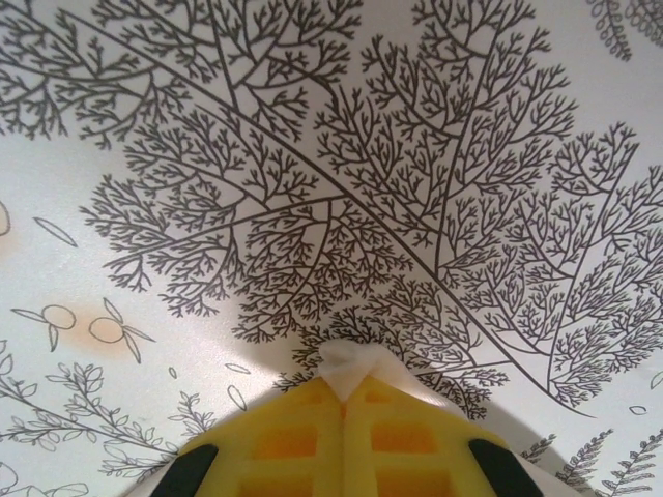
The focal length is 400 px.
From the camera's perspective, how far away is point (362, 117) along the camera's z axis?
67 millimetres

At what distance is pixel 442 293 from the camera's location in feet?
0.285

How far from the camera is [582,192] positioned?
0.078 m

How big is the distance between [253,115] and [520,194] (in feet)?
0.169

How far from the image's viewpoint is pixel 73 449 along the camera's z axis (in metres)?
0.099

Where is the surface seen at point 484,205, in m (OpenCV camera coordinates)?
(0.029, -0.008, 0.078)

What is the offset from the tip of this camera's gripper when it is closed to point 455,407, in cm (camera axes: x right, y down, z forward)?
(3.0, 0.7, 1.1)

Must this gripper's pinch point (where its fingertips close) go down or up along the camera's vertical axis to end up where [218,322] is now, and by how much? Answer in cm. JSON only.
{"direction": "up", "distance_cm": 1.9}

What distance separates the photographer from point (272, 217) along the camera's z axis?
7.5cm

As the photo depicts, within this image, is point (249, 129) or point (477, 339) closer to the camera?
point (249, 129)

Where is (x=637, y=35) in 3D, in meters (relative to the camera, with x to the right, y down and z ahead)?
(0.049, -0.035, 0.065)

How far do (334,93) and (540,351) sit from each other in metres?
0.079

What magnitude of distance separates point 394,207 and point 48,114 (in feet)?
0.194

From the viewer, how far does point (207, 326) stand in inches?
3.35

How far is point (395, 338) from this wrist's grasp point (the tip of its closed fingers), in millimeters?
19

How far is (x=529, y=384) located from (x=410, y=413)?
49 millimetres

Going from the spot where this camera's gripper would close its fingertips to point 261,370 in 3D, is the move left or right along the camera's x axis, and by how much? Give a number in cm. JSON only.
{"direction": "left", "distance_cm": 1.9}

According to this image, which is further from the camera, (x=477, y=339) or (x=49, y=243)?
(x=477, y=339)

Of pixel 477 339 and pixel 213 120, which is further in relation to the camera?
pixel 477 339

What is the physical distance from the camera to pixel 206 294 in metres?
0.081

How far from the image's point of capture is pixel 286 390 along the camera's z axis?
0.317ft

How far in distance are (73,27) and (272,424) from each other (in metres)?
0.070

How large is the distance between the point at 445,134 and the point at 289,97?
28 mm

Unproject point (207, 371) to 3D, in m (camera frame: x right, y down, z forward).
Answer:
(-0.029, 0.028, 0.091)

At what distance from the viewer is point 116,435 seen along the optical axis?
0.323 ft
